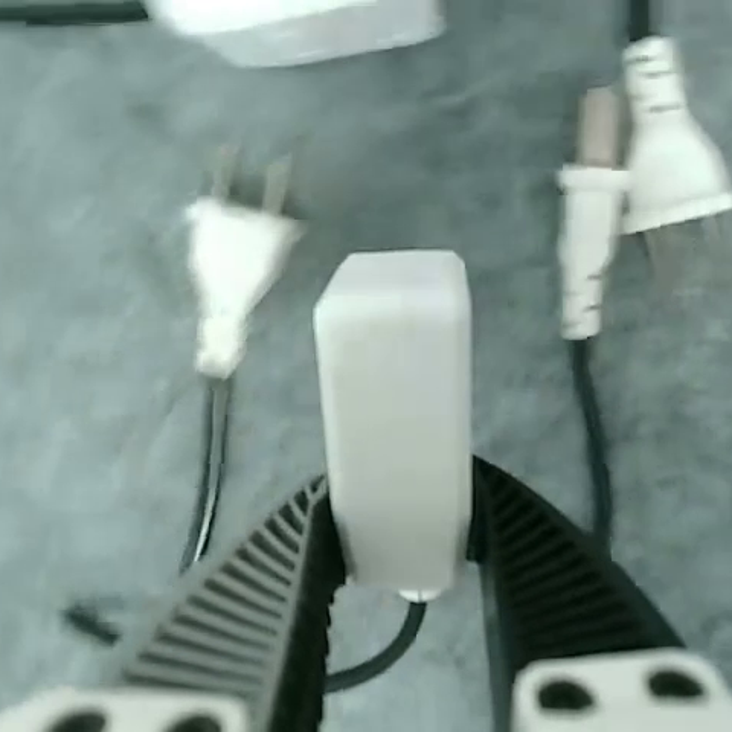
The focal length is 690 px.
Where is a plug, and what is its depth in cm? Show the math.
Location: (243, 244)
Endpoints: (190, 242), (273, 281)
Apparent size = √((273 - 190)² + (281 - 242)²) = 92 px
Physical size ≈ 2.0 cm
Distance from the camera = focal length × physical size / apparent size = 690 × 2.0 / 92 = 15.0 cm
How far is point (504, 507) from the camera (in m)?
0.110
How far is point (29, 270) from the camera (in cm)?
17.3
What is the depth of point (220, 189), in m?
0.166
